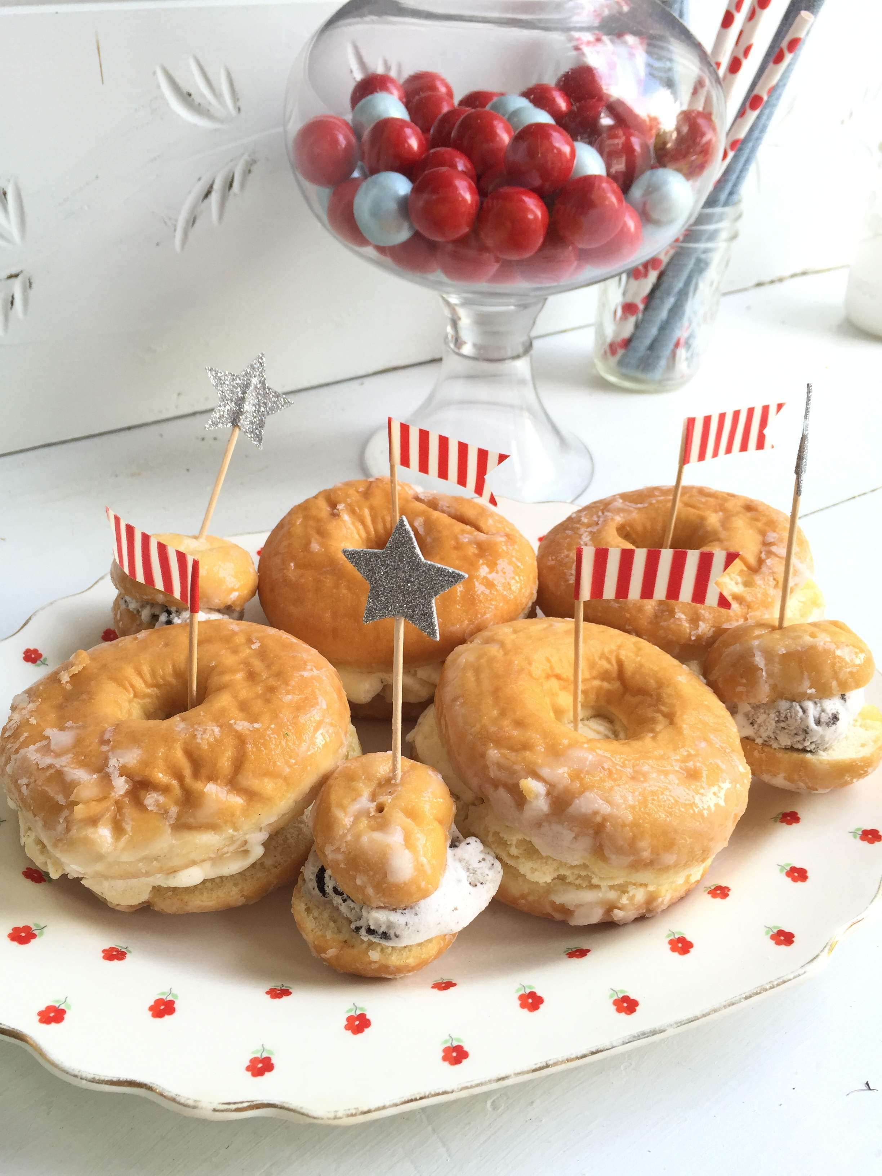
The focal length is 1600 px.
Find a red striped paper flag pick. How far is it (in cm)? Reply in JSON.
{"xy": [651, 574], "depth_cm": 41.1}
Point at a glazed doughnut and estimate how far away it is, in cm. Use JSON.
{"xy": [583, 779], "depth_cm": 40.0}
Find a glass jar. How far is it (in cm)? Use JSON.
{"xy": [664, 307], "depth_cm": 65.2}
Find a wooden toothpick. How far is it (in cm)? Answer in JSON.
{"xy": [794, 511], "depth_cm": 44.7}
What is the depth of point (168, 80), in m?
0.560
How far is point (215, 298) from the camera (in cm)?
61.6
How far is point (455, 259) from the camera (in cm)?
50.2
